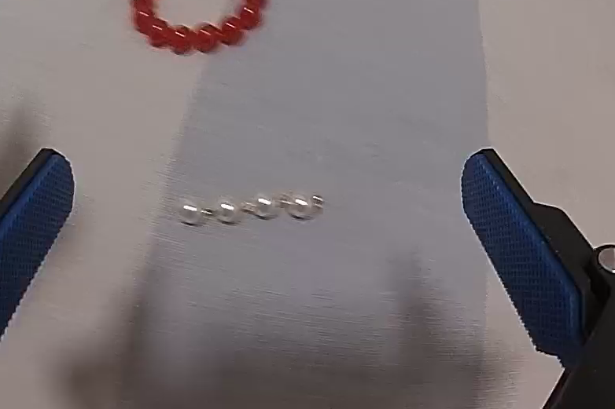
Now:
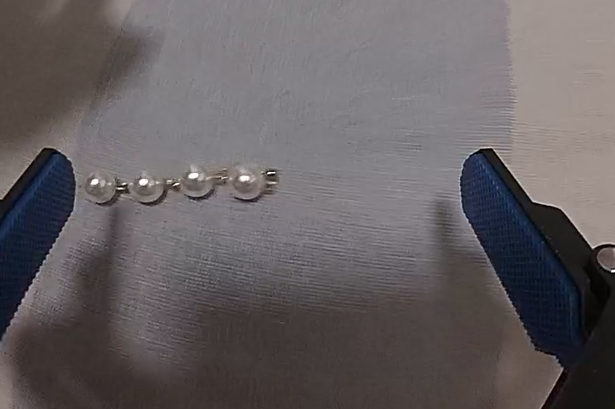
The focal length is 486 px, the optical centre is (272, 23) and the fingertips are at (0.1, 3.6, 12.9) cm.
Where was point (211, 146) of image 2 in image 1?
[273, 179]
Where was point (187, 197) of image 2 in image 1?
[258, 217]
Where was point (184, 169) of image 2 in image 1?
[254, 196]
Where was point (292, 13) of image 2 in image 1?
[327, 80]
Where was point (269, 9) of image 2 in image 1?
[310, 77]
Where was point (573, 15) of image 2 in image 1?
[540, 78]
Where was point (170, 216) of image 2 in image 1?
[245, 233]
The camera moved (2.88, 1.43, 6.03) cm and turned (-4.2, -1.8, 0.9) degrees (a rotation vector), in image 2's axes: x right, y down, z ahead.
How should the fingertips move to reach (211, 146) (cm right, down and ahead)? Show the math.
Match in image 1: (273, 179)
Lens distortion: small
With the camera's turn undone = (273, 179) rotated by (4.2, 1.8, -0.9) degrees = (290, 140)
Disparity in x = 290 - 211 = 79 px
Pixels from centre = 290 - 272 = 18 px
Depth = (focal length * move right - pixels from centre * move ahead) / disparity = (486 * 2.88 - 18 * 6.03) / 79 = (1399.68 - 108.54) / 79 = 1291.14 / 79 = 16.3 cm
Right of the camera = (x - centre x) * depth / focal length = (211 - 272) * 16.3 / 486 = -2.0 cm
Down from the camera = (y - centre y) * depth / focal length = (146 - 23) * 16.3 / 486 = 4.1 cm
From the fingertips = (right, down, depth) - fingertips = (-2.0, 4.1, 16.3) - (0.1, 3.6, 12.9) = (-2.1, 0.5, 3.4) cm
If I closed now, would that point be between the fingertips? no
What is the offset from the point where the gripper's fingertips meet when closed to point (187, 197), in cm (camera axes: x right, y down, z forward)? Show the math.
Match in image 1: (258, 217)
Lens distortion: small
With the camera's turn undone = (258, 217) rotated by (4.2, 1.8, -0.9) degrees = (276, 177)
Disparity in x = 276 - 187 = 89 px
Pixels from centre = 276 - 272 = 4 px
Depth = (focal length * move right - pixels from centre * move ahead) / disparity = (486 * 2.88 - 4 * 6.03) / 89 = (1399.68 - 24.12) / 89 = 1375.56 / 89 = 15.5 cm
Right of the camera ~ -2.9 cm
Down from the camera ~ 5.9 cm
From the fingertips = (right, down, depth) - fingertips = (-2.9, 5.9, 15.5) - (0.1, 3.6, 12.9) = (-3.0, 2.3, 2.6) cm
If I closed now, would that point be between the fingertips? no
